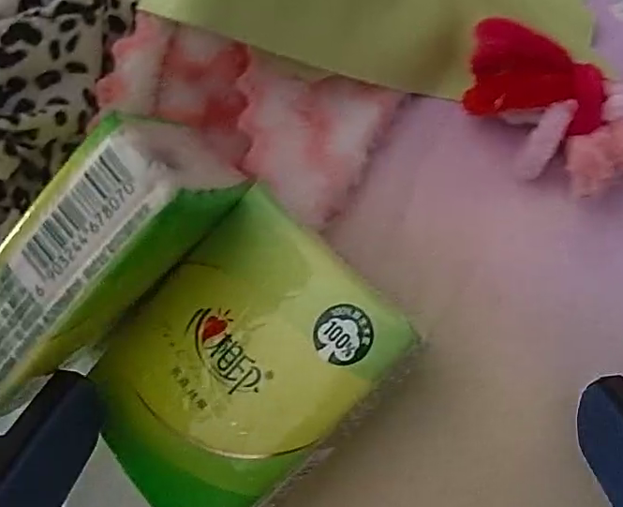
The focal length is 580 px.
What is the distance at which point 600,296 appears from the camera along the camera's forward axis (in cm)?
12.6

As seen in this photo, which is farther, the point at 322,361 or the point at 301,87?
the point at 301,87

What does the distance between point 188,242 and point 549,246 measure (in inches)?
3.32

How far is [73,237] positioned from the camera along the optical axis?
0.301 ft

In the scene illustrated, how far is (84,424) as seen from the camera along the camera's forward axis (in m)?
0.101

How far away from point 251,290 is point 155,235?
22 mm

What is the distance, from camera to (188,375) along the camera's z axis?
10.6 centimetres

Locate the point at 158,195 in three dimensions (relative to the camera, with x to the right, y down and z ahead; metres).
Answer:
(-0.024, -0.009, 0.089)

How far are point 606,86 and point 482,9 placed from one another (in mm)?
39

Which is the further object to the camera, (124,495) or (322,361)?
(124,495)

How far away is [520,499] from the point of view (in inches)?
4.47

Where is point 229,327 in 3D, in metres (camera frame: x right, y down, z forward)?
(-0.015, 0.014, 0.106)

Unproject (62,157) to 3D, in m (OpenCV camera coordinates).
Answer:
(-0.055, -0.020, 0.118)

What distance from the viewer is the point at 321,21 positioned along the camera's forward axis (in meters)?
0.124

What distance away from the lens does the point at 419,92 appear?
5.70 inches

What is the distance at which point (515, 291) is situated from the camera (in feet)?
0.423

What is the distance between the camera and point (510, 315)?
127 mm

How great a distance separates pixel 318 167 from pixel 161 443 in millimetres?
72

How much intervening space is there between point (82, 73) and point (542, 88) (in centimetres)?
10.7

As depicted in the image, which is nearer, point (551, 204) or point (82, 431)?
point (82, 431)

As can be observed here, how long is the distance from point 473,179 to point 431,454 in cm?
6.7
